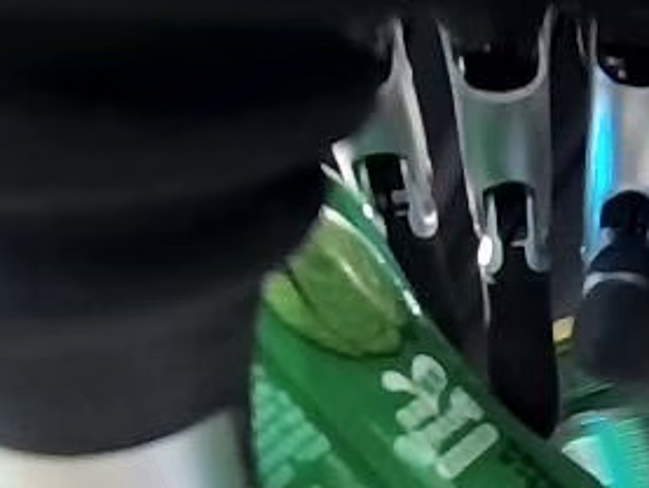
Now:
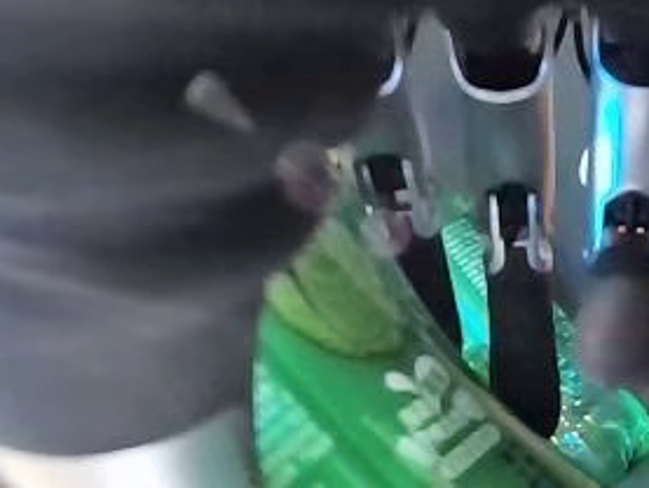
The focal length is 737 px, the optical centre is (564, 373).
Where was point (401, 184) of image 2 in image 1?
on the gripper
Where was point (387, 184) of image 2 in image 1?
on the gripper
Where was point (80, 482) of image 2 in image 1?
on the gripper
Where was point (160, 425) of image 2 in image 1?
on the gripper
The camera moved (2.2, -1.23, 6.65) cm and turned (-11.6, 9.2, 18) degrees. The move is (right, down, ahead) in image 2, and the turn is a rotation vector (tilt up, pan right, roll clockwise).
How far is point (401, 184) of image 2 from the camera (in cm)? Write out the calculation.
In image 1: it moves with the camera, so can't triangulate
Depth by eye ≈ 15.5 cm
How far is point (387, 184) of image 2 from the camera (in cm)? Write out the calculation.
In image 1: it moves with the camera, so can't triangulate
Depth by eye ≈ 15.1 cm
